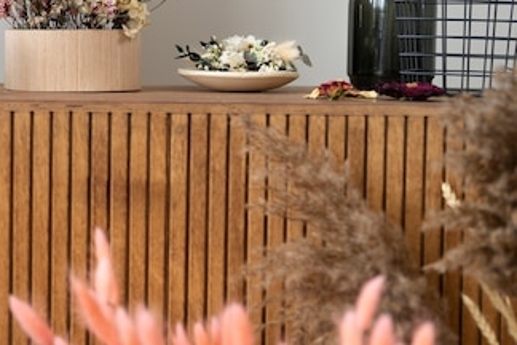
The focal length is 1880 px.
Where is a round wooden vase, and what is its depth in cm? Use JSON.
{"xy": [71, 61], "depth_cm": 223.0}
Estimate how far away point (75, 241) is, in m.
2.050
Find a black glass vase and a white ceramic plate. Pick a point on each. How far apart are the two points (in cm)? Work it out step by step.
Black glass vase: pixel (391, 19), depth ≈ 226.4 cm
White ceramic plate: pixel (238, 79), depth ≈ 227.0 cm
Difference in the image plane ≈ 19.7 cm
Depth difference = 227.0 − 226.4 = 0.6 cm
Straight-line distance = √(difference in the image plane² + depth difference²) = √(19.7² + 0.6²) = 19.7 cm
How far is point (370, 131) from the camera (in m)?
2.034
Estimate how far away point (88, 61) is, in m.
2.229
